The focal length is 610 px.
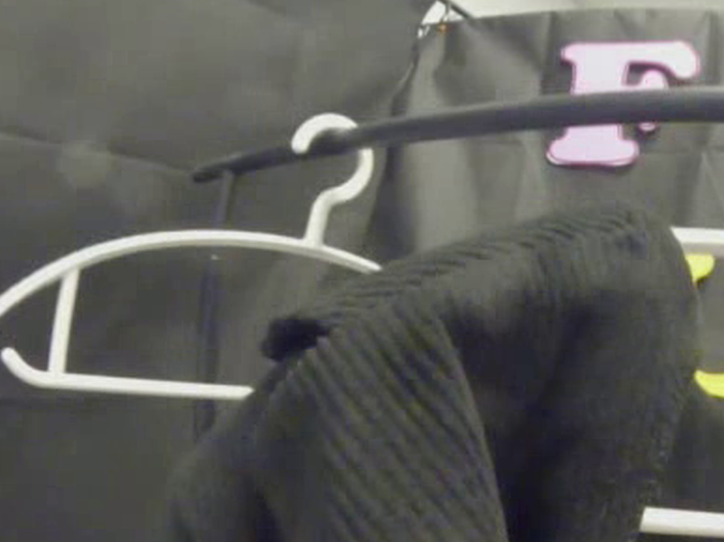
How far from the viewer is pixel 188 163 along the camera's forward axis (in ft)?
3.35

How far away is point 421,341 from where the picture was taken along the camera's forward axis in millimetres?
105

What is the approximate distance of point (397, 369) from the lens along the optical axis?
0.10 metres

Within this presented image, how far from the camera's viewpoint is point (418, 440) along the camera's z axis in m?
0.10

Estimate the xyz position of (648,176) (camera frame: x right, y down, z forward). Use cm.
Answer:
(52.2, -22.0, 102.4)

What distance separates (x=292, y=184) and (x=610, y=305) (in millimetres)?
1119

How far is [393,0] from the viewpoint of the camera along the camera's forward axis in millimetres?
1454

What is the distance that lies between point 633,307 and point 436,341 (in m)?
0.04

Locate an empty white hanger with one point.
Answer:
(182, 238)

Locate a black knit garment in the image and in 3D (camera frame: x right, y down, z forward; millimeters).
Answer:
[449, 475], at (14, 40, 96)

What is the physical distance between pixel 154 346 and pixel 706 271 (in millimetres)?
920

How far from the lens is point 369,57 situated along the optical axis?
1.38m

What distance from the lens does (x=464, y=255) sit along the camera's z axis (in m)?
0.12

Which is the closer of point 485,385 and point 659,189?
point 485,385

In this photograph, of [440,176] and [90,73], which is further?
[440,176]

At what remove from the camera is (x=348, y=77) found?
1.33m

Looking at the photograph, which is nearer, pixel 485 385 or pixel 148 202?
pixel 485 385

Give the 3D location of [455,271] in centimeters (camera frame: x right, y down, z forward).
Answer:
(1.8, 0.0, 11.7)

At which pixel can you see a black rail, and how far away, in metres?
(640, 107), 0.240 metres

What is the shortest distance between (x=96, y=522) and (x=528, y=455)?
3.101ft
